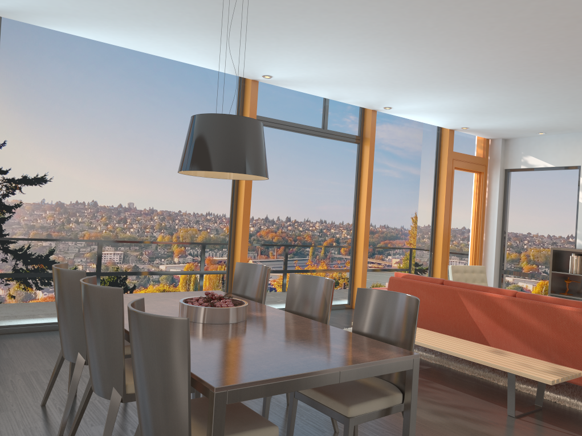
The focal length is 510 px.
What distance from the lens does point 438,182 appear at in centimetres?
918

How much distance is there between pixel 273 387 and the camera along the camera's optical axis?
2051 millimetres

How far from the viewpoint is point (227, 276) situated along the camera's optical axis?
6.70m

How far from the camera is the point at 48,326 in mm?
5405

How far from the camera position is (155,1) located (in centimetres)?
431

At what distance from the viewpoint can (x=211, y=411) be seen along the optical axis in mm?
1905

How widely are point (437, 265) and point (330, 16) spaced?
5860 millimetres

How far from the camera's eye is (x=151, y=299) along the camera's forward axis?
3662 mm

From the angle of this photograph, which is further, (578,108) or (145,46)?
(578,108)

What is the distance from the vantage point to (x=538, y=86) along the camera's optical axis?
20.0 feet

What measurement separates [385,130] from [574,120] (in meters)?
2.88

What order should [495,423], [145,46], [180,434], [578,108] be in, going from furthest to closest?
[578,108] > [145,46] > [495,423] > [180,434]

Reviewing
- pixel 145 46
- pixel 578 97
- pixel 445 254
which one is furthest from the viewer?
pixel 445 254

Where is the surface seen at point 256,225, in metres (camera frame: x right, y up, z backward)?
(-0.47, -0.11, -6.95)

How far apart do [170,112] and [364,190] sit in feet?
10.8

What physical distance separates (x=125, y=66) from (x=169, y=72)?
540 millimetres

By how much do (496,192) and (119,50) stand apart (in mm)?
7218

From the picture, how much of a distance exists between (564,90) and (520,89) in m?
0.50

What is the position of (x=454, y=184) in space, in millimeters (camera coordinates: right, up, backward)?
(3037, 630, -9375)

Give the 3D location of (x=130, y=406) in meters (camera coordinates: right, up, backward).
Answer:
(-1.10, -1.30, -3.48)

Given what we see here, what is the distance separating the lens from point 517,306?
170 inches

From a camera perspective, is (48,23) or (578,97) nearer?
(48,23)

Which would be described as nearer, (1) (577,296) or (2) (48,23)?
(2) (48,23)
